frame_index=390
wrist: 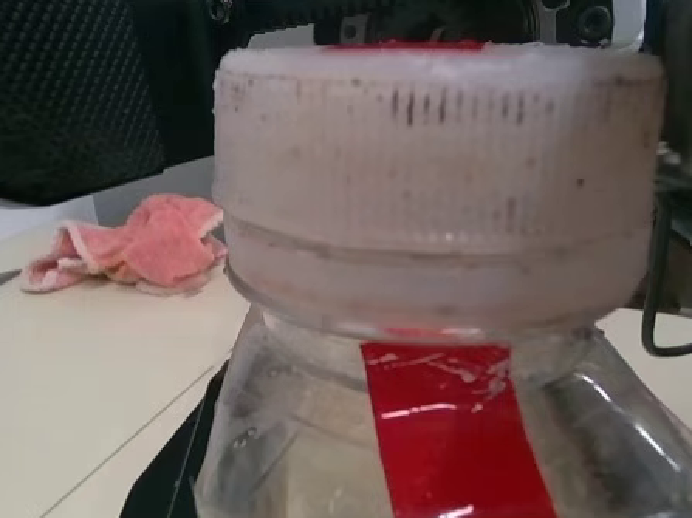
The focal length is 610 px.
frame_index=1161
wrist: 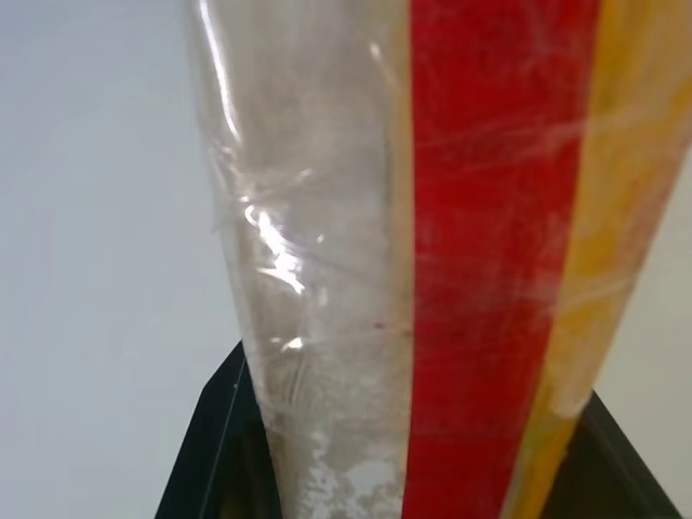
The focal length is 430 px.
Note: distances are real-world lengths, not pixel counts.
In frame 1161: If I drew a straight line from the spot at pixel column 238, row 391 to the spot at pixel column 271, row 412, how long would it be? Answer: 6 mm
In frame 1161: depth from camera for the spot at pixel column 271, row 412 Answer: 64 mm
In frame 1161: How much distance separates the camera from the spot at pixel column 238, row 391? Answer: 65 mm
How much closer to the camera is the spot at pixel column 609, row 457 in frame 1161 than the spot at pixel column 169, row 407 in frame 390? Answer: 356 mm
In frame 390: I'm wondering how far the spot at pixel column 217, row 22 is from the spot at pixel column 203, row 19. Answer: 3 mm
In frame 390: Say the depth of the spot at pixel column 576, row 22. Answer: 99 mm
